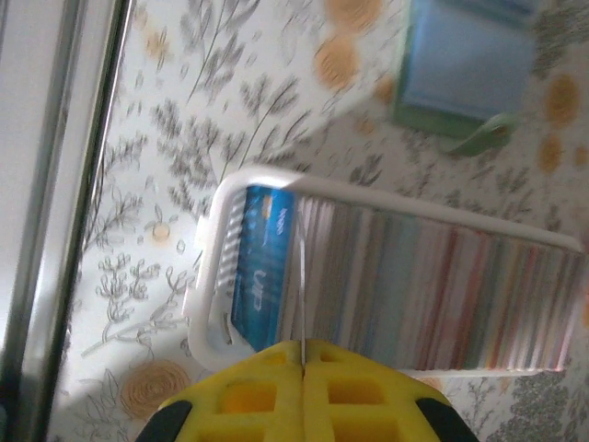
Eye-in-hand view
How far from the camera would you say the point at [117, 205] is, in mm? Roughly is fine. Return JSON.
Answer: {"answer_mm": 188}
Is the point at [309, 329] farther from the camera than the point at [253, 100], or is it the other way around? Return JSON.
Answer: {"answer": "point at [253, 100]"}
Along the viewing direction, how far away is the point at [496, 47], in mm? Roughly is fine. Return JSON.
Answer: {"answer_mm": 237}
